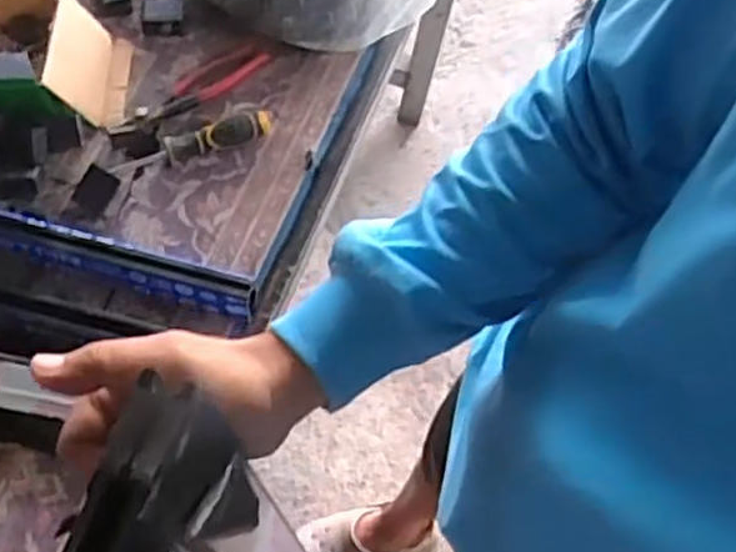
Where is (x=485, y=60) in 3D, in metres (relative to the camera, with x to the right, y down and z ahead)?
(0.248, -0.472, 1.810)

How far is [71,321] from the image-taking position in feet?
2.299

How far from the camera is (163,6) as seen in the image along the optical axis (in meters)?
0.867

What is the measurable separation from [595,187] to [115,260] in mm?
442

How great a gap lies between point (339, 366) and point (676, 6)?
0.734 feet

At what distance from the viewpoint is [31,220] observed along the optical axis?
2.357 ft

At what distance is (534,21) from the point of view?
1877mm

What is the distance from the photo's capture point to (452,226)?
16.69 inches

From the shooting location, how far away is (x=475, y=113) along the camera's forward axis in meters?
1.761

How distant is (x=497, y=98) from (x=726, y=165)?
1527 mm

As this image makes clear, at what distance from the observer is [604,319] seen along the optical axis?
1.197ft

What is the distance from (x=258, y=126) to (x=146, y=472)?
1.814 feet

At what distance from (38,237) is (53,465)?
20.1 centimetres

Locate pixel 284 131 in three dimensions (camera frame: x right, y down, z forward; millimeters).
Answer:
(-91, -149, 835)

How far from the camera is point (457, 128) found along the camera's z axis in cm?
175.0

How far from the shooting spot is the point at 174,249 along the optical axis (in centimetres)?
76.7

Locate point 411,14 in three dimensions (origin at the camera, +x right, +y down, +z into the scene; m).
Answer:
(0.040, -0.263, 0.823)

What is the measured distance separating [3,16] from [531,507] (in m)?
0.717
